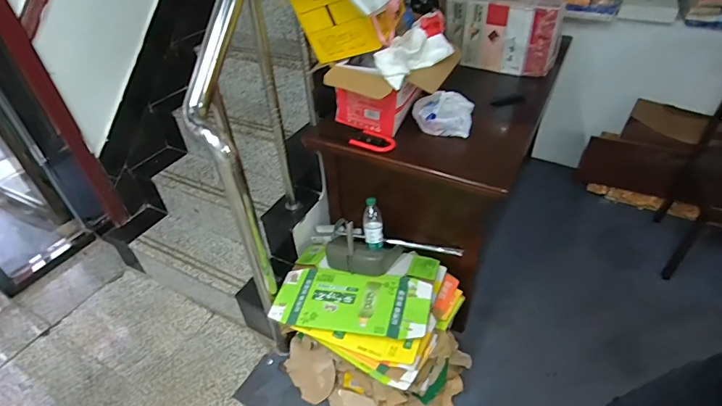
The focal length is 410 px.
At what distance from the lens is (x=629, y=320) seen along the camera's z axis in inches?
71.58

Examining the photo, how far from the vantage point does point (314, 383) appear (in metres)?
1.496

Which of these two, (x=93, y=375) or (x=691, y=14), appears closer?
(x=93, y=375)

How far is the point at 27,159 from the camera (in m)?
2.045

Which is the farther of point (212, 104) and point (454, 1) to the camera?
point (454, 1)

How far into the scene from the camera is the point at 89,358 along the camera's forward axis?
5.520 feet

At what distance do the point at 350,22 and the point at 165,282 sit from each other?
1481 millimetres

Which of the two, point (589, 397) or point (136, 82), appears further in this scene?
point (136, 82)

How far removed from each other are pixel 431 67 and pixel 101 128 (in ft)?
4.657

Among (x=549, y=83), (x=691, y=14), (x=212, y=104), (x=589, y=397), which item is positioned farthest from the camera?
(x=691, y=14)

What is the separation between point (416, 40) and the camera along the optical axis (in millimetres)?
1214

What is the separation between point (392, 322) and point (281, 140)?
723mm

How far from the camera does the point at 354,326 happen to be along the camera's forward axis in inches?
48.90

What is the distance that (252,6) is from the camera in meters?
1.149

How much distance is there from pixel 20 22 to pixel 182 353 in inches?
52.48

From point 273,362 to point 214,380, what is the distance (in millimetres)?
241

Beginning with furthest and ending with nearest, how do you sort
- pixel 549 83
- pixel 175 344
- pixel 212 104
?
pixel 549 83 > pixel 175 344 > pixel 212 104

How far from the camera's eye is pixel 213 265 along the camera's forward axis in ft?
5.651

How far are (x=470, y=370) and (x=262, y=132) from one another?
1.256m

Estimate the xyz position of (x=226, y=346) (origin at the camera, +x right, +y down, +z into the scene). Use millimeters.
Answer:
(-558, 597, 1688)

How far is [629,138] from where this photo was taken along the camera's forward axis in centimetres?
236.9

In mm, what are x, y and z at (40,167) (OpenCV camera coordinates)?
(-1600, -179, 2034)

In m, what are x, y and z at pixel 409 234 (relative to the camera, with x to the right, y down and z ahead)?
(0.189, 0.122, 1.573)
